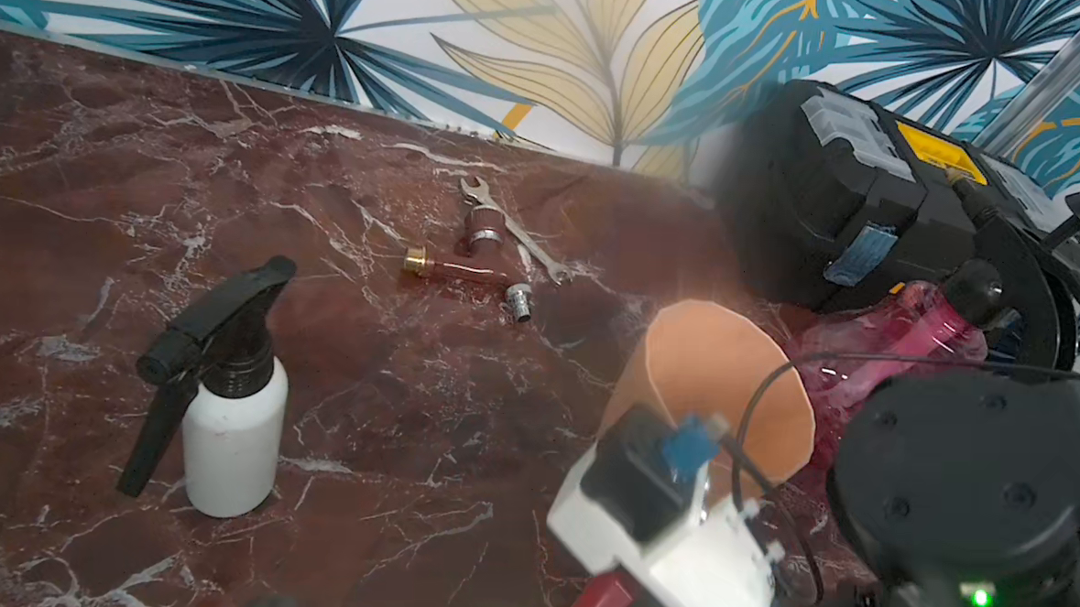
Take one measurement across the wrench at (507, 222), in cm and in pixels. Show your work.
Physical size ≈ 14.8 cm
Opposite edges: (463, 178), (566, 281)
Size in the image = √((566 − 463)² + (281 − 178)²) = 146 px
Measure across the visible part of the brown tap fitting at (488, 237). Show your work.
Physical size ≈ 6.9 cm
Opposite edges: (469, 282), (500, 212)
Size in the image = √((500 − 469)² + (282 − 212)²) = 77 px
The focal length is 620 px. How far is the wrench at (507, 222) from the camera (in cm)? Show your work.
Distance from the camera = focal length × physical size / size in the image = 620 × 14.8 / 146 = 62.8 cm
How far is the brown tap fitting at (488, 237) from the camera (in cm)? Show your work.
Distance from the camera = focal length × physical size / size in the image = 620 × 6.9 / 77 = 55.6 cm
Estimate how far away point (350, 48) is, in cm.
62.5
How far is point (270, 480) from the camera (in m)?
0.369
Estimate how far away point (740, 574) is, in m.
0.215
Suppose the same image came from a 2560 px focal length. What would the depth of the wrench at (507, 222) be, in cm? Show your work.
Distance from the camera = focal length × physical size / size in the image = 2560 × 14.8 / 146 = 259.5 cm
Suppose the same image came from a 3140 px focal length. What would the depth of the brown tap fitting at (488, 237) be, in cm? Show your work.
Distance from the camera = focal length × physical size / size in the image = 3140 × 6.9 / 77 = 281.4 cm
